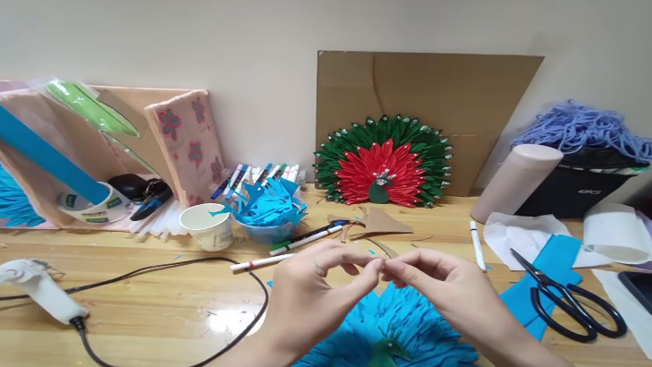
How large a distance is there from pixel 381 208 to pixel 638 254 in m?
0.377

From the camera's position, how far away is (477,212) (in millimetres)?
498

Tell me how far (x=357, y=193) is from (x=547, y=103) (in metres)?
0.355

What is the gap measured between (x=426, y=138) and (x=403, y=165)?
0.066 m

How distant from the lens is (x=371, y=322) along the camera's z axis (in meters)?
0.298

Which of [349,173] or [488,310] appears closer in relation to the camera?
[488,310]

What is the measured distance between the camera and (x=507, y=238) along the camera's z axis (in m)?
0.449

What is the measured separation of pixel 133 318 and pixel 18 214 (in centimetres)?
34.5

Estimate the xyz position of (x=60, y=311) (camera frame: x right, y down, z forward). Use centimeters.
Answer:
(-29.9, 19.1, 29.0)

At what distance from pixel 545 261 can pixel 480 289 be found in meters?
0.290

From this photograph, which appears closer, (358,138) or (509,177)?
(509,177)

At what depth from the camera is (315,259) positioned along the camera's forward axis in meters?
0.199

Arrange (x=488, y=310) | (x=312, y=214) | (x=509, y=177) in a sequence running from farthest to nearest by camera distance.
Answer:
(x=312, y=214), (x=509, y=177), (x=488, y=310)

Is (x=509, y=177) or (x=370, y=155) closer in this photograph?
(x=509, y=177)

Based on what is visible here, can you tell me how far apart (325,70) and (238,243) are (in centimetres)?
37.2

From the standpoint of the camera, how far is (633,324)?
32.0 centimetres

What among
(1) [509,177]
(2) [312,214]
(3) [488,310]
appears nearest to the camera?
(3) [488,310]

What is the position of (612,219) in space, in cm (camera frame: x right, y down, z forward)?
(47.5, 8.0, 47.2)

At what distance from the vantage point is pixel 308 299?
181mm

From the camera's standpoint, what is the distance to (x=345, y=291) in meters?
0.194

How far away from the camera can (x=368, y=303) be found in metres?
0.322

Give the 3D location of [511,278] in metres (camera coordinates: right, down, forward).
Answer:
(0.258, 0.175, 0.376)

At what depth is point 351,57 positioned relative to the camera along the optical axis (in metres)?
0.440
